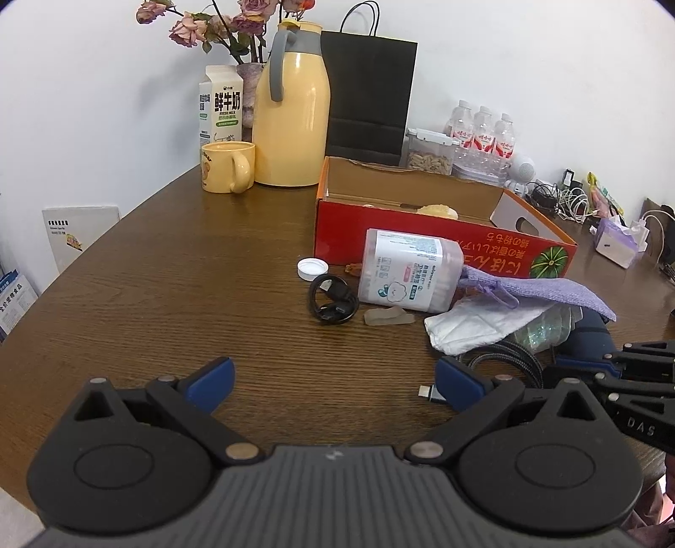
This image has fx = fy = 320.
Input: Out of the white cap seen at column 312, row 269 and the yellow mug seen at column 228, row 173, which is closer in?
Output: The white cap
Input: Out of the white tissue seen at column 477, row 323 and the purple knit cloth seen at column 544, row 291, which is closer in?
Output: The purple knit cloth
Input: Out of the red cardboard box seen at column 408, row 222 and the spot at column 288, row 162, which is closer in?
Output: The red cardboard box seen at column 408, row 222
